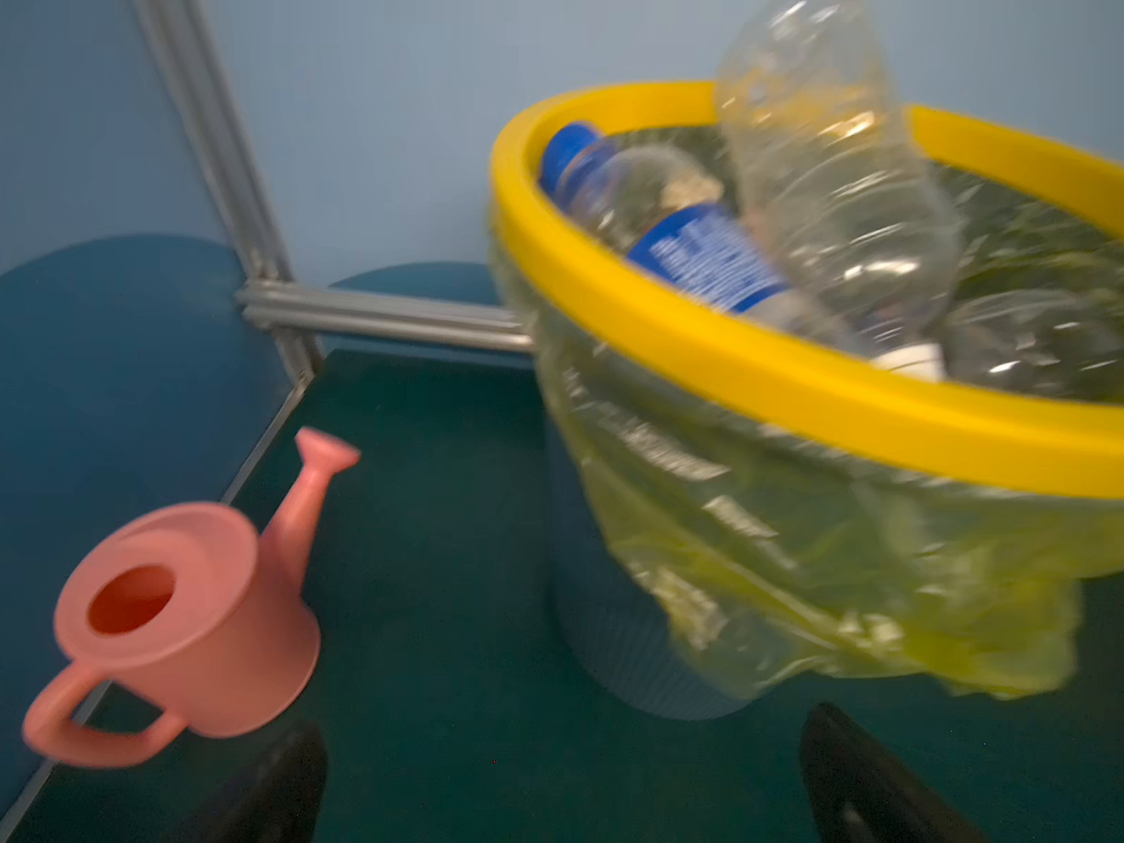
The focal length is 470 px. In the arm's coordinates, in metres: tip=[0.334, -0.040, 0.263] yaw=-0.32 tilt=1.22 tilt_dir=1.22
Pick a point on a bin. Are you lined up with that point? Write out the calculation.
Bin: at (852, 519)
Going straight down, the gripper lands: below the image
Error right in the image ≈ 0.074 m
Error up in the image ≈ 0.041 m
Image right, in the arm's axes = (cos(yaw), sin(yaw)) = (cos(-0.32), sin(-0.32)) = (0.949, -0.315)
Image up, in the arm's axes = (-sin(yaw), cos(yaw)) = (0.315, 0.949)
Move = error right * image right + error up * image up = 0.074 * (0.949, -0.315) + 0.041 * (0.315, 0.949) = (0.083, 0.016) m
Target = tip + move = (0.334, -0.040) + (0.083, 0.016) = (0.417, -0.024) m
Length of the move = sqrt(0.083^2 + 0.016^2) = 0.085 m
Lined up (within 0.02 m)? 0.085 >= 0.02, so no
